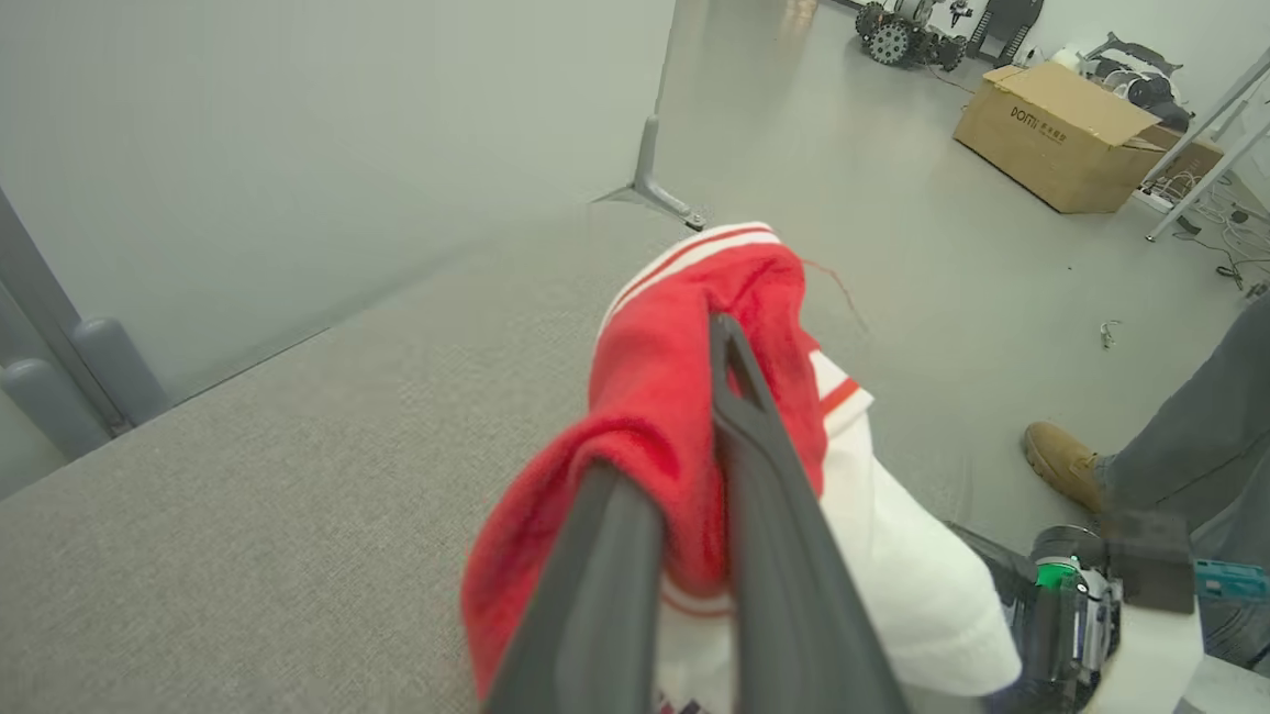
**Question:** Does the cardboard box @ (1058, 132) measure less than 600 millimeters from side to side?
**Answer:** Yes

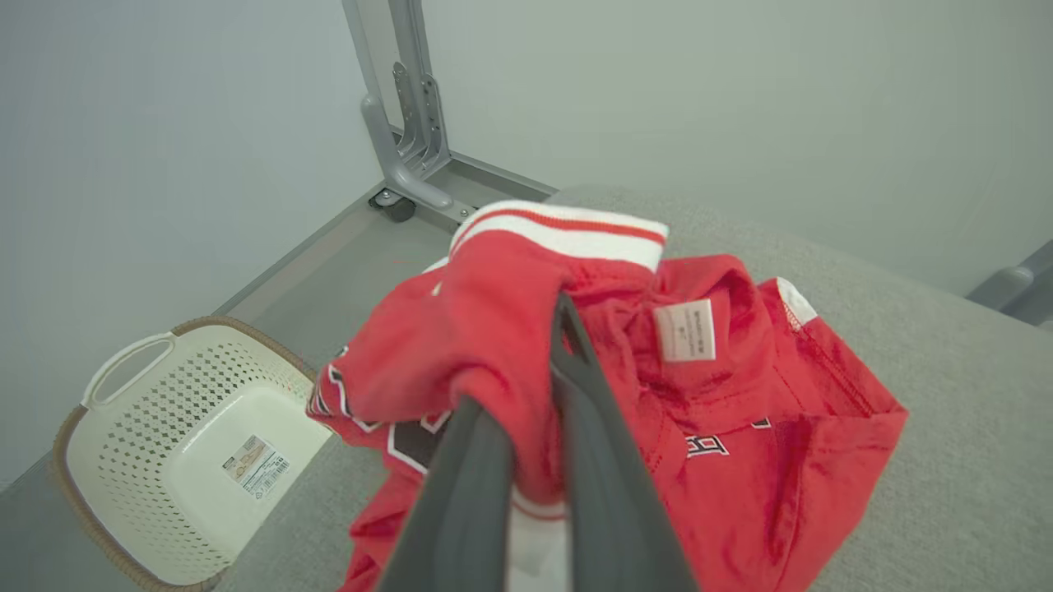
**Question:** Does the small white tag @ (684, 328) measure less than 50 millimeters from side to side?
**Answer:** Yes

